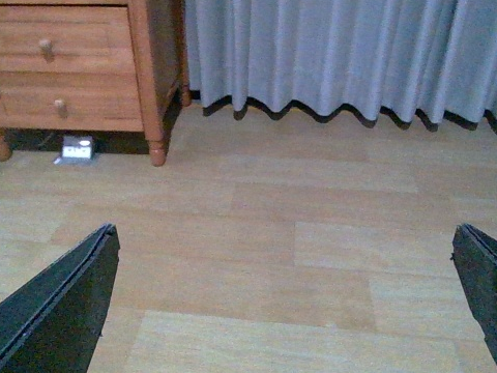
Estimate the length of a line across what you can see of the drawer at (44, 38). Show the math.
Actual size ~ 13.8 cm
Edge pixels: (44, 72), (45, 7)
Size in the image = sqrt((45 - 44)**2 + (72 - 7)**2) = 65 px
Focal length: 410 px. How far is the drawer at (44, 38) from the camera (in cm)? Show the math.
Distance from the camera = focal length * actual size / size in the image = 410 * 13.8 / 65 = 87.0 cm
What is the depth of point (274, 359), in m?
0.637
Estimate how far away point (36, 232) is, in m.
0.859
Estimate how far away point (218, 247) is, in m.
0.842
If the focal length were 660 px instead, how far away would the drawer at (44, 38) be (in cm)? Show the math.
Distance from the camera = focal length * actual size / size in the image = 660 * 13.8 / 65 = 140.1 cm
